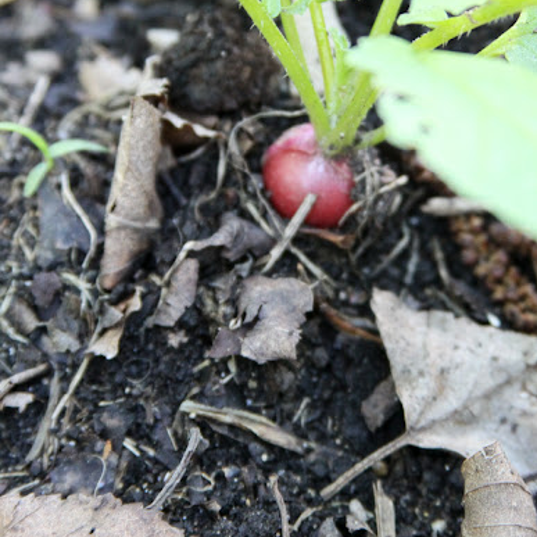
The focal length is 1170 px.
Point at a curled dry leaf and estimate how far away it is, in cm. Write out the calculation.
Location: (132, 193)
Edge pixels: (113, 287), (147, 101)
Size in pixels = √((147 − 113)² + (287 − 101)²) = 189 px
Real size ≈ 4.0 cm
Depth = focal length × real size / size in pixels = 1170 × 4.0 / 189 = 24.8 cm
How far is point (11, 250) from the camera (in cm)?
25.2
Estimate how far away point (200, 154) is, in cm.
26.0
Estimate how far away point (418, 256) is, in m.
0.26
